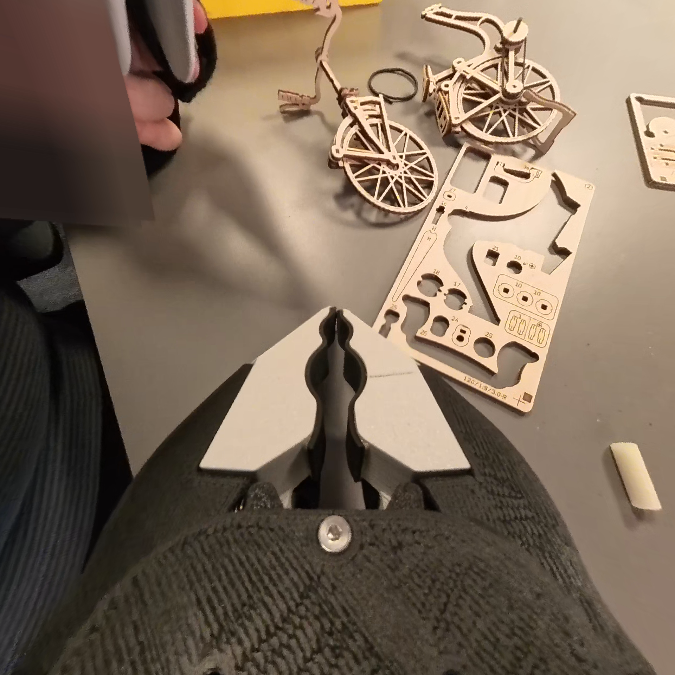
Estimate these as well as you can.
1. Range to the spot at pixel [235, 108], in centimetres? Format: JSON
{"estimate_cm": 20.8}
2. Say how far the spot at pixel [235, 108] is from the spot at pixel [436, 200]. Report lengths in centimetres. Format: JSON
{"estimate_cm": 16.2}
3. Quick one: depth of the spot at pixel [436, 200], in centimetres? Format: JSON
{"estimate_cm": 18.2}
4. What distance is the spot at pixel [575, 298] from the camera at, in centimetres? Format: JSON
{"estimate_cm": 16.7}
